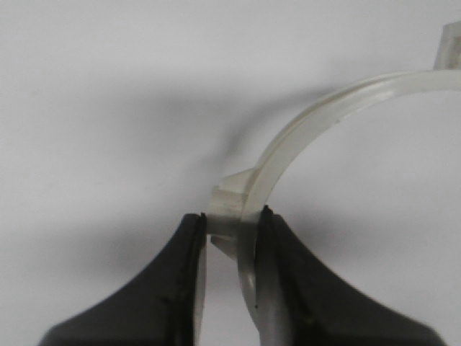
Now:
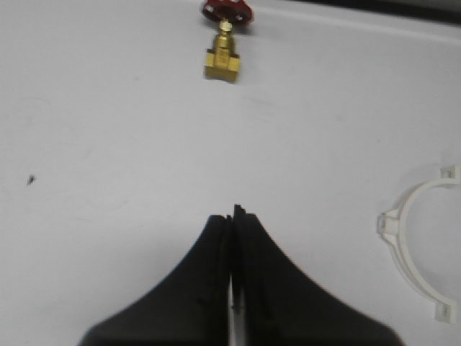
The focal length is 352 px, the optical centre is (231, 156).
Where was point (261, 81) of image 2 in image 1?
out of view
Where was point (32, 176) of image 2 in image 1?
out of view
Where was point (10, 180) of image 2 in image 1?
out of view
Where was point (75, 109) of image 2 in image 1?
out of view
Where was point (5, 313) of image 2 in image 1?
out of view
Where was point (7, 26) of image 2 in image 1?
out of view
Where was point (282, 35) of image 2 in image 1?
out of view
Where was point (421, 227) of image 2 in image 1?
out of view
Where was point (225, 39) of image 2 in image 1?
out of view
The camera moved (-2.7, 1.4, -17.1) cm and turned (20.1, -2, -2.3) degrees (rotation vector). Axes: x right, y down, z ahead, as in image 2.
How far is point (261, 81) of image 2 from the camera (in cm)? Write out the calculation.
Match in image 1: out of view, so can't triangulate
Depth by eye ≈ 38.3 cm
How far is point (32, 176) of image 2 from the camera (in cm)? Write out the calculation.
Match in image 1: out of view, so can't triangulate
Depth by eye ≈ 32.4 cm
